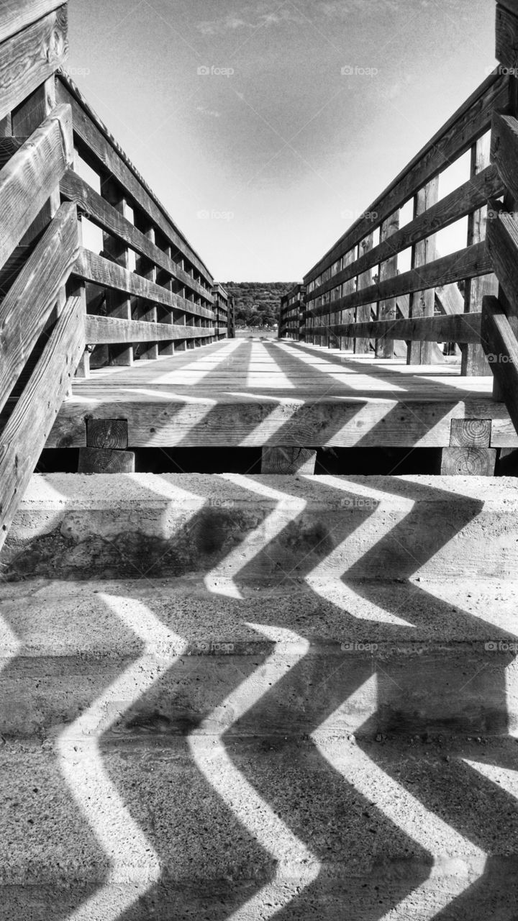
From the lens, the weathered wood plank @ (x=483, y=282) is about eight feet away.
